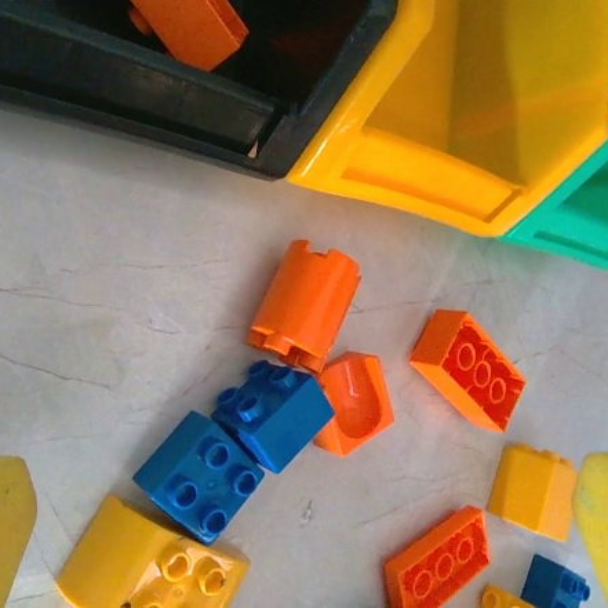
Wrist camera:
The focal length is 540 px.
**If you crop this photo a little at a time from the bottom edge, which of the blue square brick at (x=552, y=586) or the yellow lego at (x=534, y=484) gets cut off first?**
the blue square brick

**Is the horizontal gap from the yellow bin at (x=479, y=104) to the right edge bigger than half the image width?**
no

